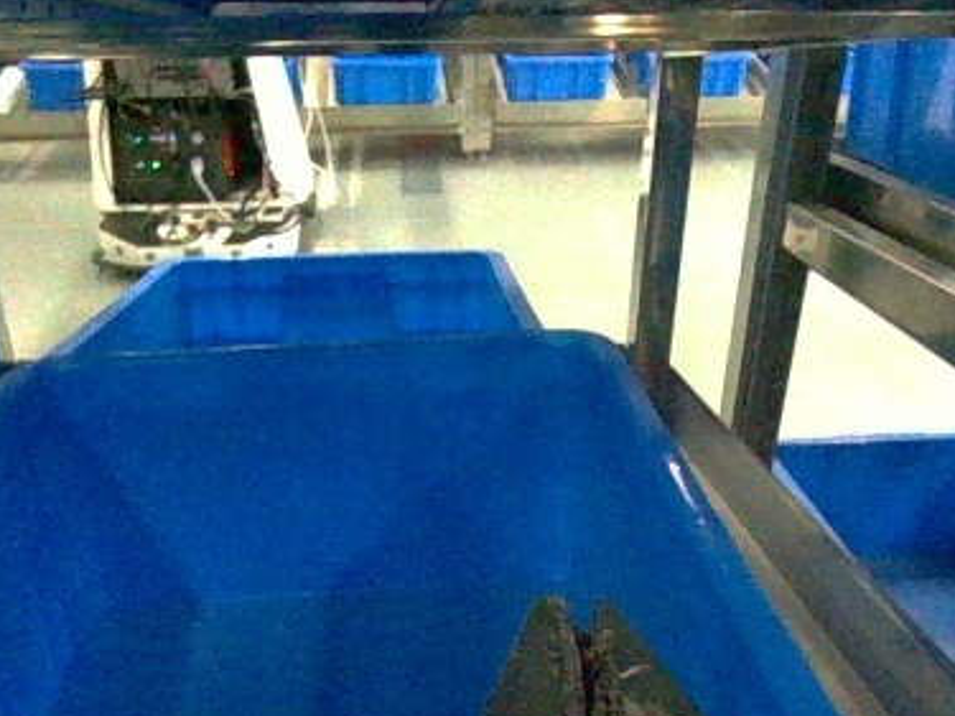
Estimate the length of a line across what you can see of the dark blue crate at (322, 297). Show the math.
Real size ≈ 33.9 cm
Edge pixels: (108, 309), (518, 287)
Size in the image = √((518 - 108)² + (309 - 287)²) = 411 px
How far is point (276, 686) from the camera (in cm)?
56.4
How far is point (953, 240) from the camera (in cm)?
75.1
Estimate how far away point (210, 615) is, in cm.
61.2
